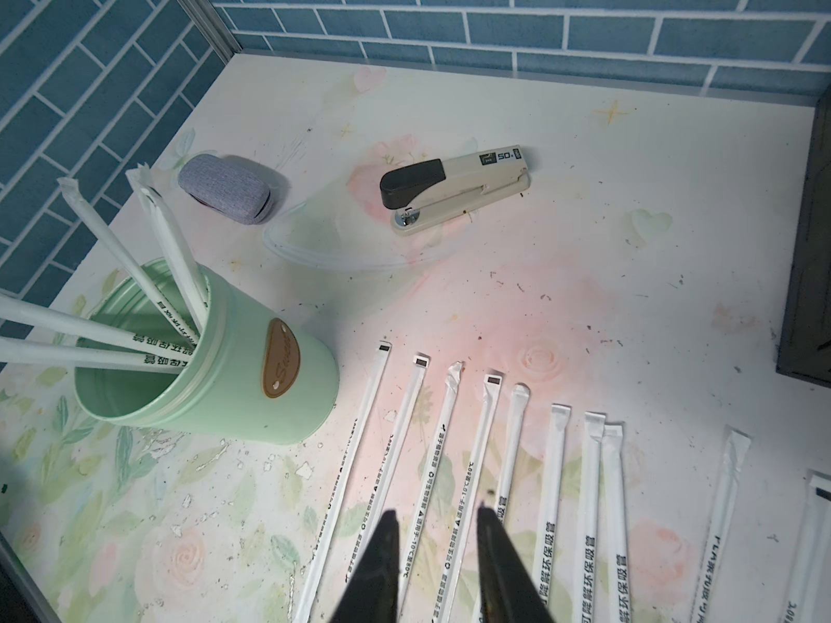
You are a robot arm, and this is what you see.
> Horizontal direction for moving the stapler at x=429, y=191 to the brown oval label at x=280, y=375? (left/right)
Left
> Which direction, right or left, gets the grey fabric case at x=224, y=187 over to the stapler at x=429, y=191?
Right
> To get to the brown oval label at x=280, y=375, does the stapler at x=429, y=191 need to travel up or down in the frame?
Down
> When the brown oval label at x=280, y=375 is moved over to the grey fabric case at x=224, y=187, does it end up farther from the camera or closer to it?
Farther
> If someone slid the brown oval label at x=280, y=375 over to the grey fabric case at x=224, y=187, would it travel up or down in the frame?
Up
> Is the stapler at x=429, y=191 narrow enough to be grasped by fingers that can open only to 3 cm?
Nope
